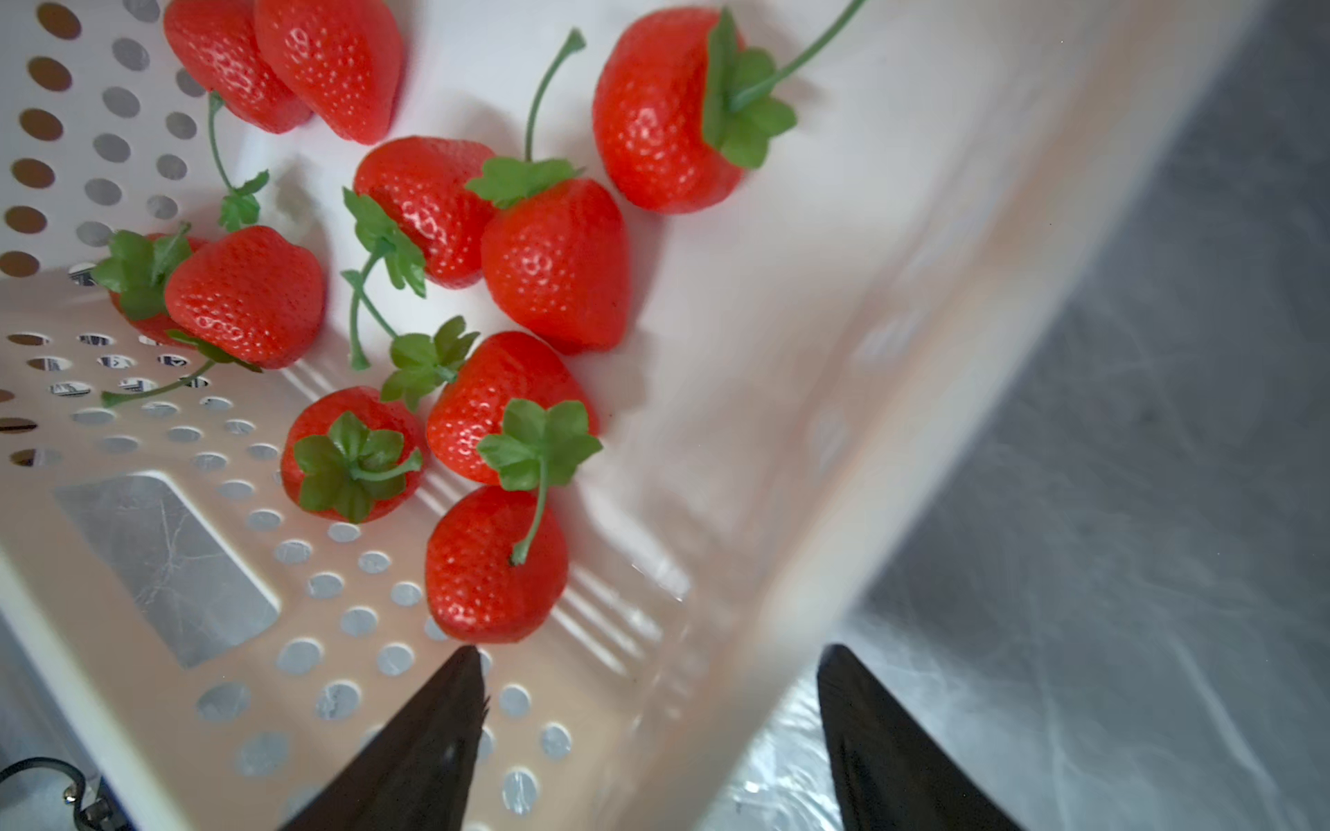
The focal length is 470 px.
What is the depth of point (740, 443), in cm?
12.4
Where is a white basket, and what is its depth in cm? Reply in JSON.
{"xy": [847, 304], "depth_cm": 11.2}
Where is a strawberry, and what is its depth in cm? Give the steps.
Pixel: (353, 460)
Edges: (342, 519), (364, 386)
Size in the image = sqrt((364 - 342)^2 + (519 - 386)^2) = 135 px
True size ≈ 4.1 cm
Depth = focal length * true size / size in the image = 470 * 4.1 / 135 = 14.3 cm
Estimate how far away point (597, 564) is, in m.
0.142
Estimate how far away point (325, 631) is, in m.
0.122
